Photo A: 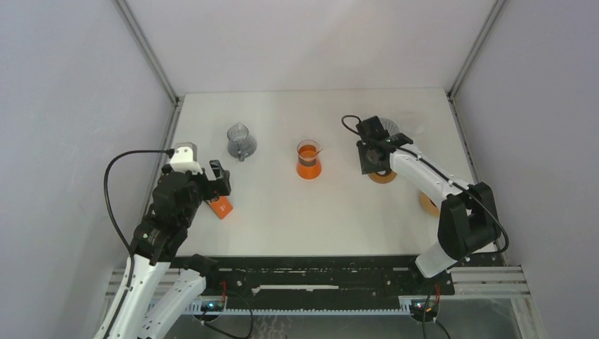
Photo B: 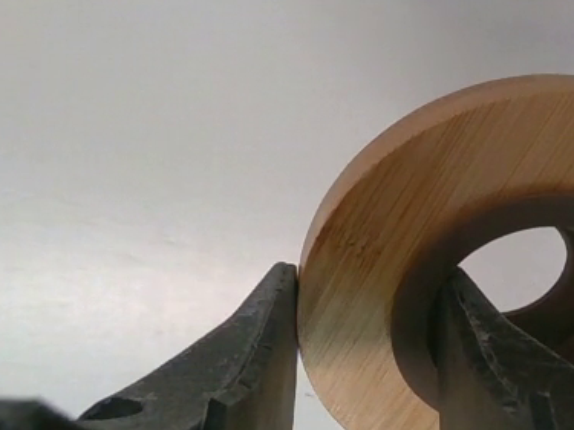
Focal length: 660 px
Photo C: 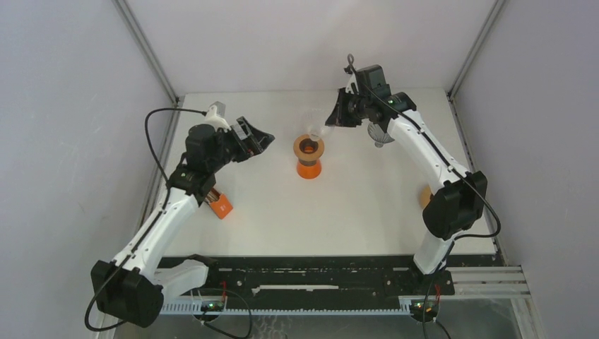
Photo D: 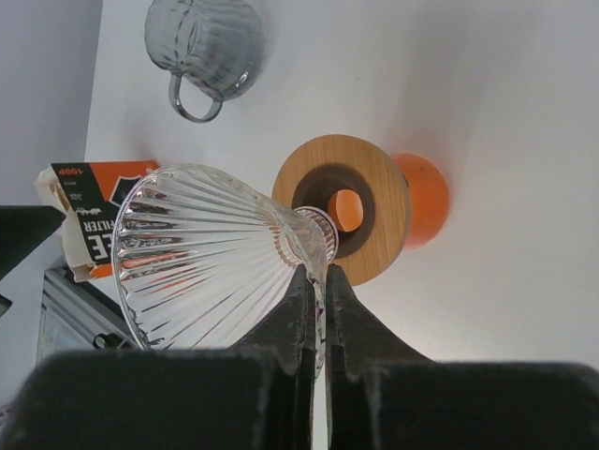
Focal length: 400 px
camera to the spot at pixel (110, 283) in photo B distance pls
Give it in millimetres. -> In camera coordinates, the spot at pixel (110, 283) in photo B has a depth of 262 mm.
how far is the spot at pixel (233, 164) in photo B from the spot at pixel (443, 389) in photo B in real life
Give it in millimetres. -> The straight-line distance between the spot at pixel (443, 389) in photo B and the spot at pixel (233, 164) in photo B is 134 mm.
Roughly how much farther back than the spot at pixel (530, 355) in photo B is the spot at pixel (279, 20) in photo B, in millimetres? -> The range offset of the spot at pixel (279, 20) in photo B beyond the spot at pixel (530, 355) in photo B is 136 mm.
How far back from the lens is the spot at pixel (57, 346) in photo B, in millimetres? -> The photo places the spot at pixel (57, 346) in photo B at a depth of 272 mm.
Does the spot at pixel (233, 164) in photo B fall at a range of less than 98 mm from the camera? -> nope
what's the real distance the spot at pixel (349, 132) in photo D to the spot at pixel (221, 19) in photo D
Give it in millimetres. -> The direct distance between the spot at pixel (349, 132) in photo D and the spot at pixel (221, 19) in photo D works out to 170 mm.
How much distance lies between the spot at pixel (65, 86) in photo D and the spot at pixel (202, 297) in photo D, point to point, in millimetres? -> distance from the spot at pixel (65, 86) in photo D to the spot at pixel (202, 297) in photo D is roughly 662 mm
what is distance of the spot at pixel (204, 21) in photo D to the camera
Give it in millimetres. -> Relative to the camera, the spot at pixel (204, 21) in photo D sits at a depth of 394 mm.
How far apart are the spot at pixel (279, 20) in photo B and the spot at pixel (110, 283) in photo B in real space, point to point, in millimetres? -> The distance from the spot at pixel (279, 20) in photo B to the spot at pixel (110, 283) in photo B is 117 mm.
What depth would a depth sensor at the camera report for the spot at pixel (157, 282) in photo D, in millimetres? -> As far as I can tell, the spot at pixel (157, 282) in photo D is 172 mm from the camera.
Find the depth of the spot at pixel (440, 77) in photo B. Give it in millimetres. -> The spot at pixel (440, 77) in photo B is at a depth of 230 mm.
